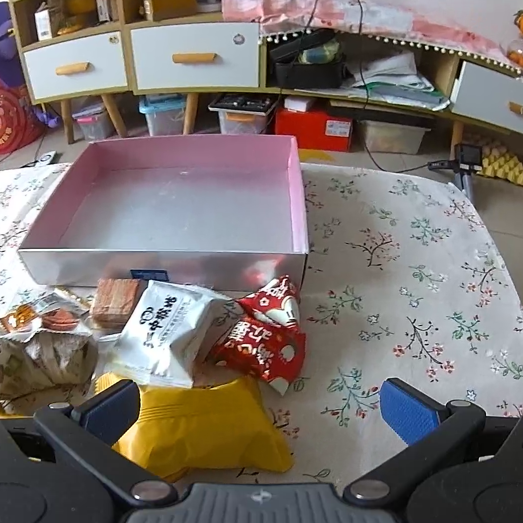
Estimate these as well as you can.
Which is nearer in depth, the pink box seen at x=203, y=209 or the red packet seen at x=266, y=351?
I'd say the red packet.
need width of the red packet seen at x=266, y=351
My estimate is 3.8cm.
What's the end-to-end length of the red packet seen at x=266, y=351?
It's 5.6cm long.
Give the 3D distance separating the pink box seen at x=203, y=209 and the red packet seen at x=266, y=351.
It's about 19.6cm.
